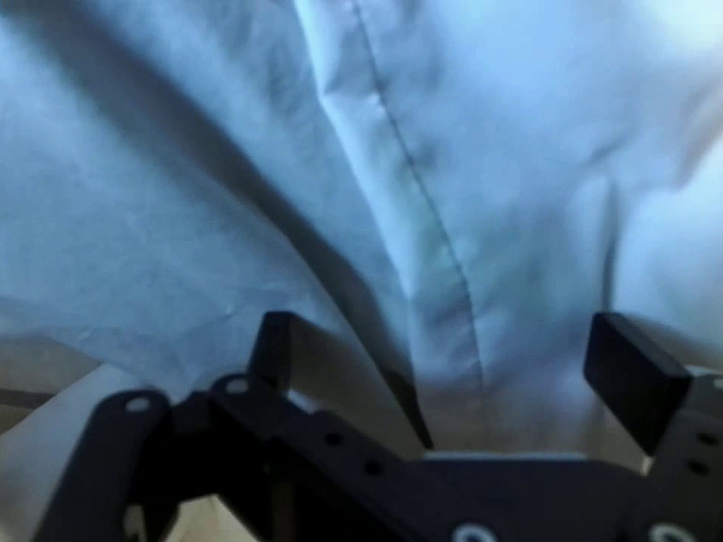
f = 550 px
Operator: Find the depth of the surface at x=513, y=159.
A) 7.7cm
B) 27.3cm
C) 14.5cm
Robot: C
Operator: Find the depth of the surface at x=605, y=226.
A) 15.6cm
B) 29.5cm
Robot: A
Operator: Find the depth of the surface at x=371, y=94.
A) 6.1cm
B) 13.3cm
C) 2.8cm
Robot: B
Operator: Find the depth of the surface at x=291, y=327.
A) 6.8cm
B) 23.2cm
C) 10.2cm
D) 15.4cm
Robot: D
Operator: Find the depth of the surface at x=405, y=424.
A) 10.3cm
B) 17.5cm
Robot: B
